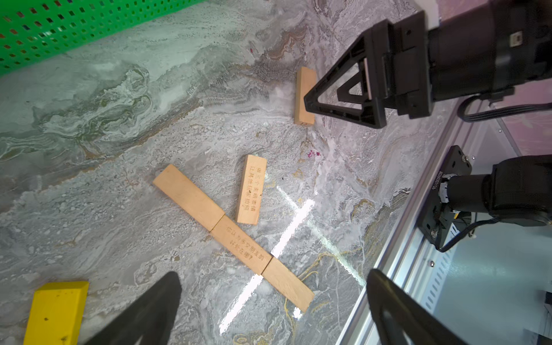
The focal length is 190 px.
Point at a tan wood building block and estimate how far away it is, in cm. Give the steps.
Position in the image: (250, 197)
Edges: (240, 188), (262, 191)
Size in pixels = sqrt((262 - 240)^2 + (191 - 188)^2) = 22 px
Real size: about 2.6 cm
Depth = focal length * real size / size in pixels = 190 * 2.6 / 22 = 22.5 cm
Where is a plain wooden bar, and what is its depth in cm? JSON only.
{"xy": [279, 276], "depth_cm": 23.0}
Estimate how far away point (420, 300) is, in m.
0.332
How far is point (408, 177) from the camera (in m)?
0.352
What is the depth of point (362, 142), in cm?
31.7
